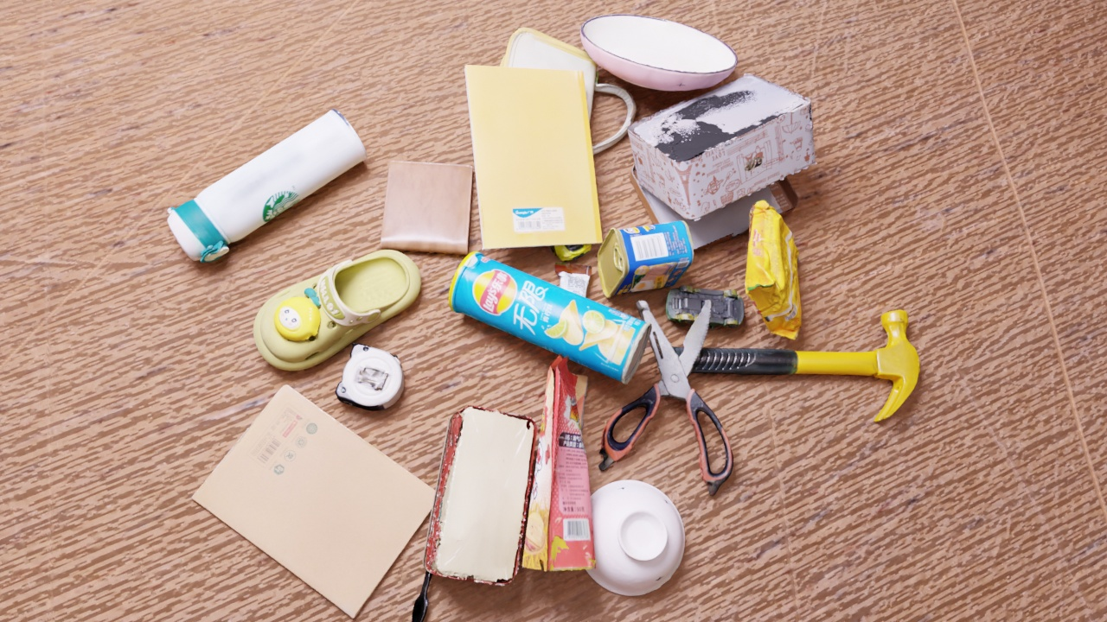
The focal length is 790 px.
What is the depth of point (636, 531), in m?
0.780
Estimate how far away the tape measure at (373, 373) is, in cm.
84.9
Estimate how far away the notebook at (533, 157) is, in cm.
89.4
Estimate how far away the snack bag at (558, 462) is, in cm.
80.2
